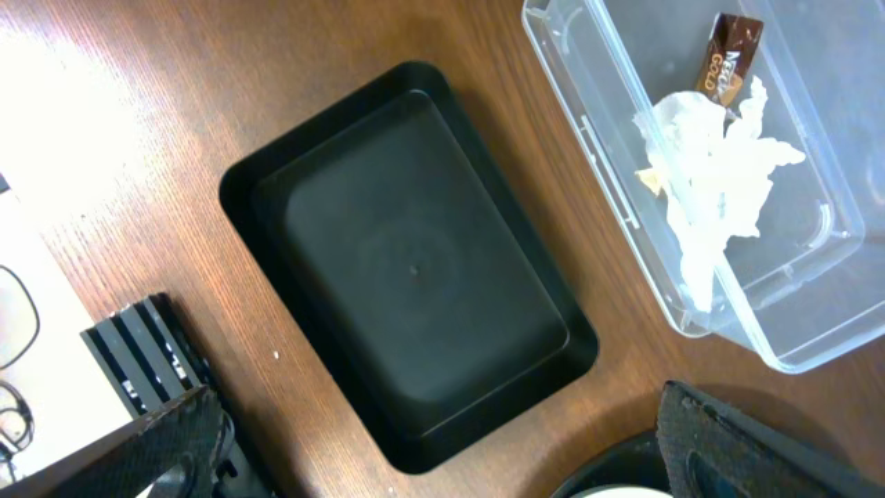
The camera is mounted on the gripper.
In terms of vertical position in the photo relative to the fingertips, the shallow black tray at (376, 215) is further up.
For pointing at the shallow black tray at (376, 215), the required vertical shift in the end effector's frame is down.
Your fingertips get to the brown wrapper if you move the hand 23 cm to the right, 7 cm up and 32 cm forward.
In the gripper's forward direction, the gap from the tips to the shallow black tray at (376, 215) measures 27 cm.
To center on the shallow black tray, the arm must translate left.
